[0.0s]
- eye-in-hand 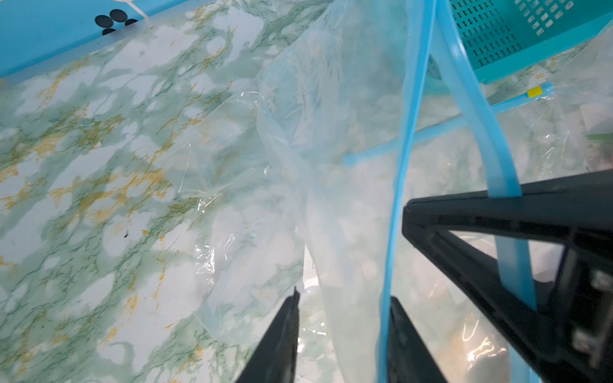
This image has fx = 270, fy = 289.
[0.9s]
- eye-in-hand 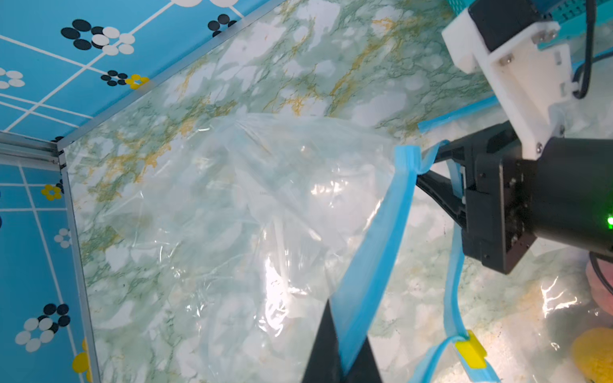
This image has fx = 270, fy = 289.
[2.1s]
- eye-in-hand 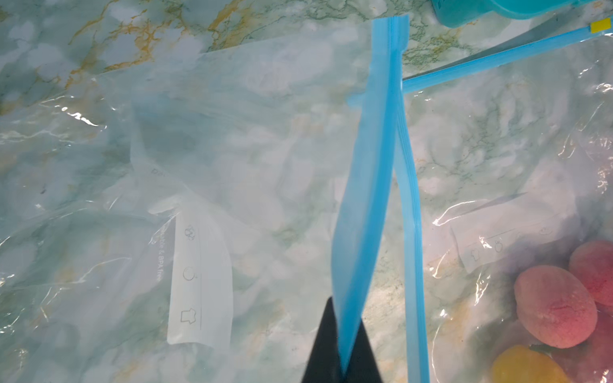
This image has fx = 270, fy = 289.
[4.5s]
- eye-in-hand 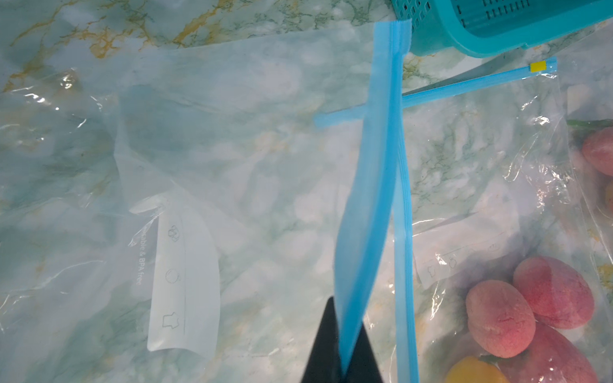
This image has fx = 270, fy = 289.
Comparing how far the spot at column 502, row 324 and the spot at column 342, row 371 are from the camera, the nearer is the spot at column 342, row 371.
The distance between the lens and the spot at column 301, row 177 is 10.3 in.
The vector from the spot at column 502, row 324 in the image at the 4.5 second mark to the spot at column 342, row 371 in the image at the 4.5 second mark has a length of 10.4 in.
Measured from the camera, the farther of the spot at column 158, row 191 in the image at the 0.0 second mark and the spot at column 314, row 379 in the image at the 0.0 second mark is the spot at column 158, row 191 in the image at the 0.0 second mark.
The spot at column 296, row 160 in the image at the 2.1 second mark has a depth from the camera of 9.9 in.
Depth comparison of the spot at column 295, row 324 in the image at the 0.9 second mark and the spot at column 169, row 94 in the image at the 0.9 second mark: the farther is the spot at column 169, row 94 in the image at the 0.9 second mark.
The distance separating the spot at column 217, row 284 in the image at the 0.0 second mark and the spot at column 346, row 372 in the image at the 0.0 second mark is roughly 6.5 in.
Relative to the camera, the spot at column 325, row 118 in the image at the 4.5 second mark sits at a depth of 10.3 in.
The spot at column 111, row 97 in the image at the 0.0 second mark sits 15.2 in from the camera.
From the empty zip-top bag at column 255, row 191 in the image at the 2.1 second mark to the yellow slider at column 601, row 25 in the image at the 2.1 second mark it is 14.9 in.
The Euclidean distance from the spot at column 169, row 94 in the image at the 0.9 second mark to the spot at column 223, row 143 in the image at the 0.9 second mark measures 5.8 in.
